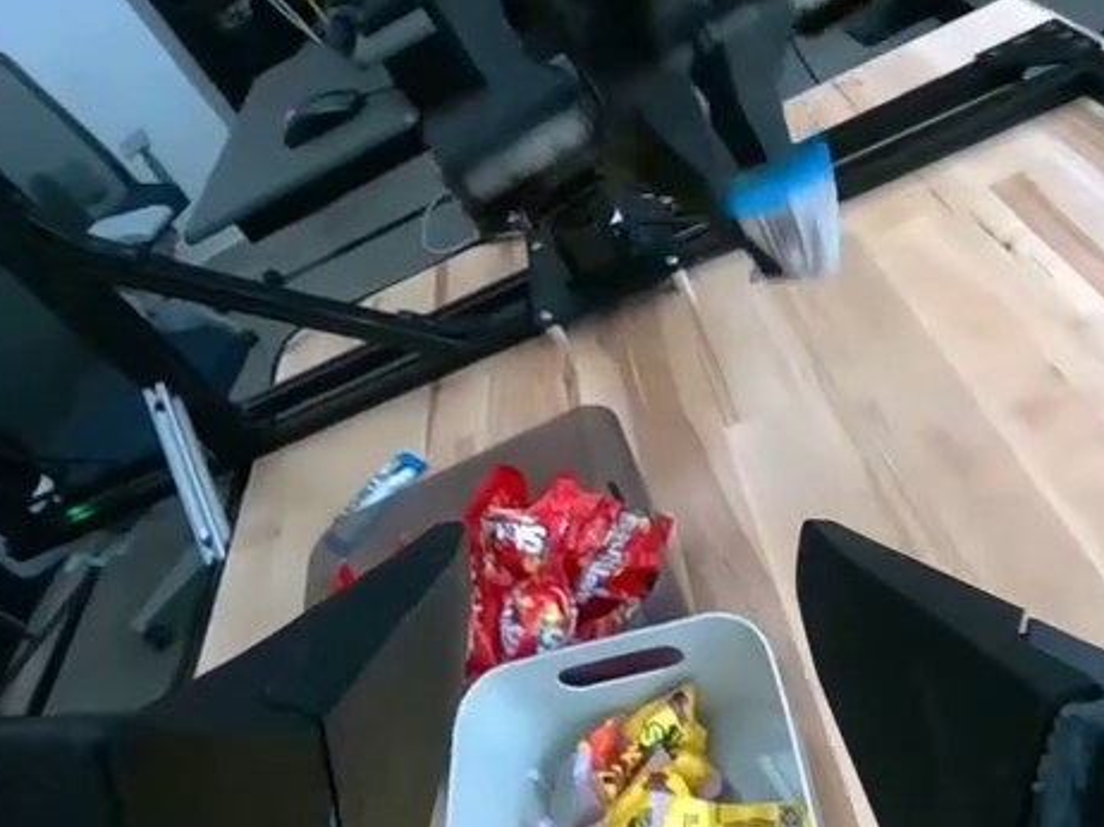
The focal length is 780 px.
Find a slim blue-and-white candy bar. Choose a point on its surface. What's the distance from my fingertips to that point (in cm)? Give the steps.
Where the fingertips would meet: pixel (647, 552), depth ≈ 10.9 cm
Slim blue-and-white candy bar: pixel (782, 201), depth ≈ 23.4 cm
Forward = object depth - fingertip depth = 23.4 - 10.9 = 12.5 cm
Right of the fingertips ≈ 5.3 cm
Down from the fingertips ≈ -8.4 cm
Distance = √(forward² + right² + down²) = √(12.5² + 5.3² + (-8.4)²) = 16.0 cm
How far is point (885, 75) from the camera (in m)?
0.66
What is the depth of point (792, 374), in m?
0.49
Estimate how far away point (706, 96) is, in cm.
27.4
